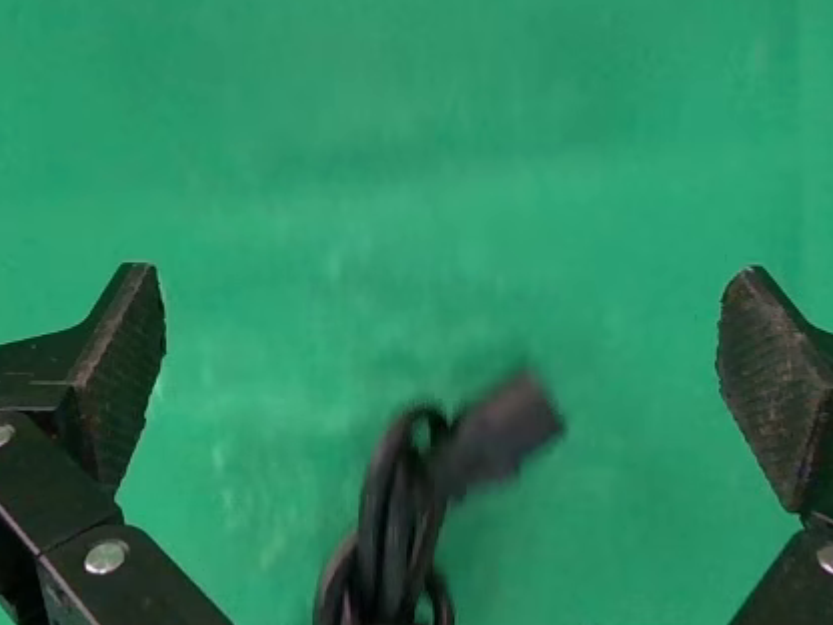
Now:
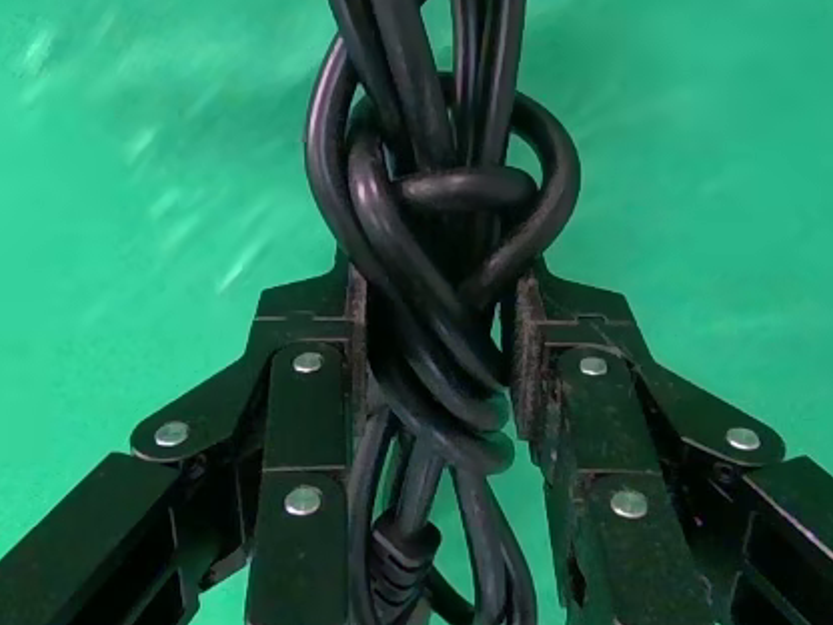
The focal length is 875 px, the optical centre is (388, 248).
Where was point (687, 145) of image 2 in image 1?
[624, 504]
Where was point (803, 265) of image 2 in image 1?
[705, 604]
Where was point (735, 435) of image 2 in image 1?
on the gripper
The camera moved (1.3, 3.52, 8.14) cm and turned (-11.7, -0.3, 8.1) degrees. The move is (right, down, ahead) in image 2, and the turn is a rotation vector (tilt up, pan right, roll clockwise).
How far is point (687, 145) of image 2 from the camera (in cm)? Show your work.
Match in image 1: (624, 504)
Lens distortion: small
Without the rotation = (624, 504) rotated by (11.7, 0.3, -8.1) degrees = (641, 285)
Parallax in y = 285 - 145 = 140 px
Pixels from centre = 285 - 248 = 37 px
Depth = (focal length * move down - pixels from centre * move ahead) / parallax = (875 * 3.52 - 37 * 8.14) / 140 = (3080 - 301.18) / 140 = 2778.82 / 140 = 19.8 cm
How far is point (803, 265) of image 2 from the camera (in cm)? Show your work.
Match in image 1: (705, 604)
Lens distortion: small
Without the rotation = (705, 604) rotated by (11.7, 0.3, -8.1) degrees = (726, 365)
Parallax in y = 365 - 265 = 100 px
Pixels from centre = 365 - 248 = 117 px
Depth = (focal length * move down - pixels from centre * move ahead) / parallax = (875 * 3.52 - 117 * 8.14) / 100 = (3080 - 952.38) / 100 = 2127.62 / 100 = 21.3 cm
